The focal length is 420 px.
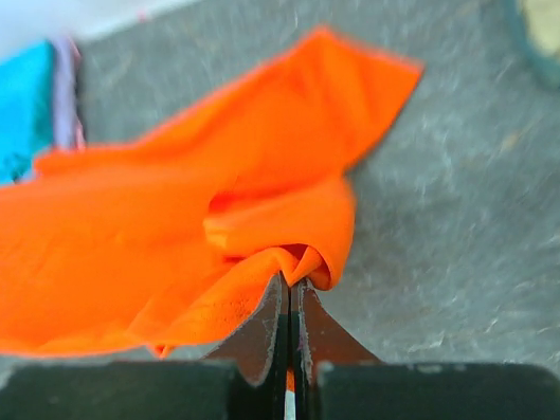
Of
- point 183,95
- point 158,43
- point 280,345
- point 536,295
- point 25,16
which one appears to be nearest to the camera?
point 280,345

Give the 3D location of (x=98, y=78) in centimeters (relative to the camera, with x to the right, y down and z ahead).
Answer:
(-29.0, -21.0, 68.2)

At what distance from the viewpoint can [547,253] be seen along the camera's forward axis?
359 millimetres

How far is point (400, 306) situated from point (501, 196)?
144 millimetres

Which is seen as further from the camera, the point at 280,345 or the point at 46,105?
the point at 46,105

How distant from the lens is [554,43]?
0.38 meters

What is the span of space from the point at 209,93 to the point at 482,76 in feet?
1.12

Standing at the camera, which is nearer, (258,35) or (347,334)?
(347,334)

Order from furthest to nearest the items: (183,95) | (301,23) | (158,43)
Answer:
1. (158,43)
2. (183,95)
3. (301,23)

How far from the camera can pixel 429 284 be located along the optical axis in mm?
392

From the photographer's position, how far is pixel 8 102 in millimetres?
652

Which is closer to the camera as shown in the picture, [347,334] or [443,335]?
[347,334]

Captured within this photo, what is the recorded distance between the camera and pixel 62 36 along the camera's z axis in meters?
0.72

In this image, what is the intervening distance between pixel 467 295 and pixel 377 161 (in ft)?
0.55

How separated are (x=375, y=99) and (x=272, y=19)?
21.4cm

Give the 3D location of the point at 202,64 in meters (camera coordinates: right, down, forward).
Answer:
(-0.109, -0.206, 0.597)

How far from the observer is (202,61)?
0.60m

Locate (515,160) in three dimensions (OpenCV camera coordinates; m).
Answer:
(0.229, -0.049, 0.394)

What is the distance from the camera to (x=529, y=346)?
1.128 ft

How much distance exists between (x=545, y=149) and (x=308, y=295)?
1.219 ft

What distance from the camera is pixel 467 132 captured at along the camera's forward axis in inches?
16.54

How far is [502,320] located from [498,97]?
0.733 ft

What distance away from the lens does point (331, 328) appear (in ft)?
0.31
